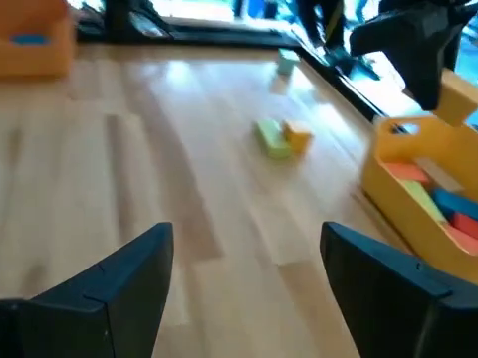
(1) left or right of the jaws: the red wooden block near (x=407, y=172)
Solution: right
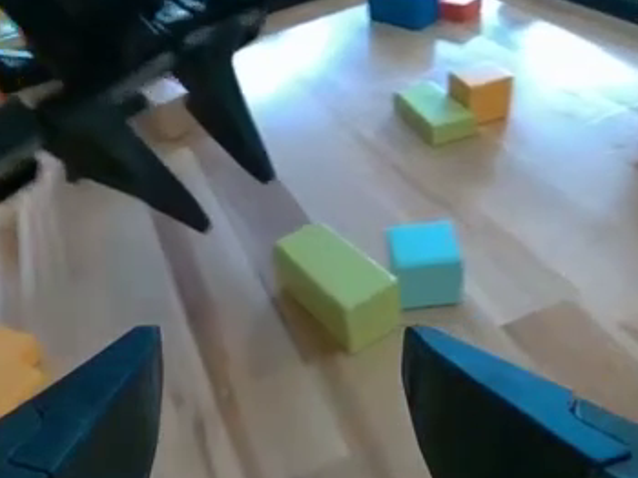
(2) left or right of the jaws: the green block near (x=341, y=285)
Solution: right
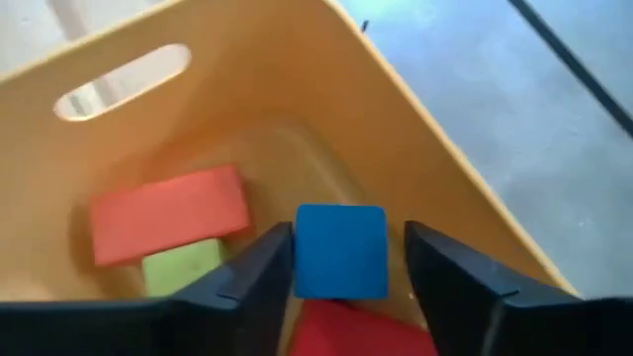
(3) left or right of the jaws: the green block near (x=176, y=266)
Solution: left
